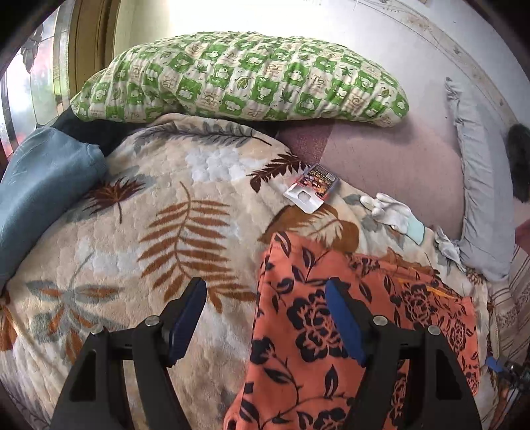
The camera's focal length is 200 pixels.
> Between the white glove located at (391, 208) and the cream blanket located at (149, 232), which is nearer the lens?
The cream blanket
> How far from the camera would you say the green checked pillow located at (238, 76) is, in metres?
0.248 metres
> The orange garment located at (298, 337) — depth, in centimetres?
17.1 centimetres
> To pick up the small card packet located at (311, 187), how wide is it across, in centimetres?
6.0 centimetres
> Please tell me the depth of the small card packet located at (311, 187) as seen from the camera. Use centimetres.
32.8 centimetres
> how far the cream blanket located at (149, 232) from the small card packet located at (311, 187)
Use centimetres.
25.5 centimetres
